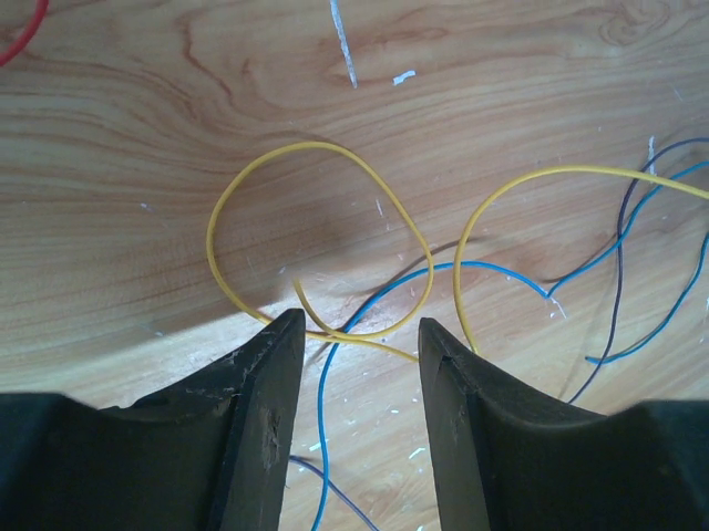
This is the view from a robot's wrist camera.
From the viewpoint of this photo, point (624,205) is 22.6 cm away.
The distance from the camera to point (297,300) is 16.1 cm.
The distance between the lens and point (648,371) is 29.5 cm.
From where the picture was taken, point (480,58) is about 16.2 cm away.
